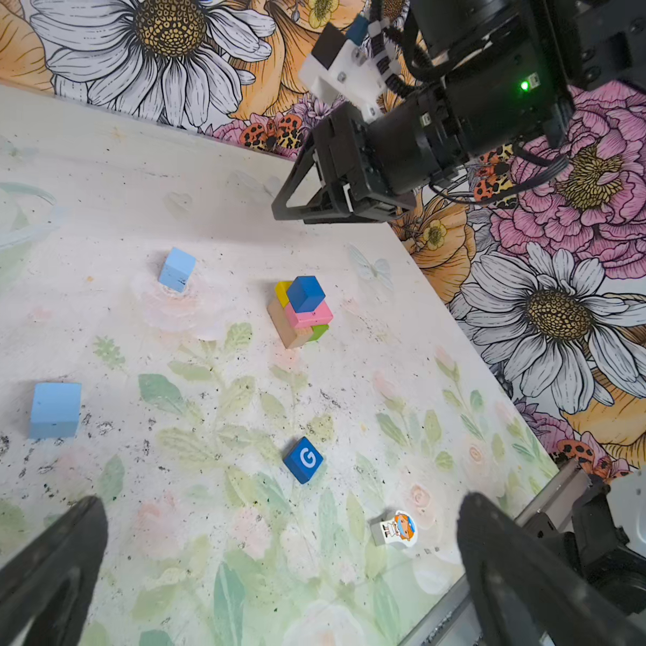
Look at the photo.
Side offset from my fingertips to the pink block, in millimetres? No need to be exact. Positive means right.
26

Along the direction of approach, how far does the dark blue cube at (303,461) lie ahead of the tips, in millimetres? No need to be exact.
198

Estimate the straight-line distance from the gripper tips to the light blue cube at (55,398). (Unit: millimetres) No need to be exact.
244

In order to align with the dark blue cube at (303,461), should the arm translate left or right?
right

